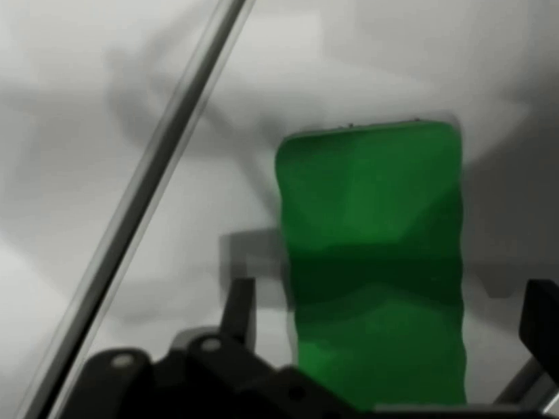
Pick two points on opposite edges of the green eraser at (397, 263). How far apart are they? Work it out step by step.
Physical span ≈ 5.7 cm
Edges: (287, 268), (462, 261)
Apparent span = sqrt((462 - 287)^2 + (268 - 261)^2) = 175 px
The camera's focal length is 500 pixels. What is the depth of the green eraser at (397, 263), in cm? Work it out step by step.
Depth = focal length * physical span / apparent span = 500 * 5.7 / 175 = 16.3 cm
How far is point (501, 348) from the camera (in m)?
0.185
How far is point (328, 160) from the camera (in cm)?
15.3
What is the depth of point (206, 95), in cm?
16.6
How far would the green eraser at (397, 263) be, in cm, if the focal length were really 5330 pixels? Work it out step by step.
Depth = focal length * physical span / apparent span = 5330 * 5.7 / 175 = 173.6 cm
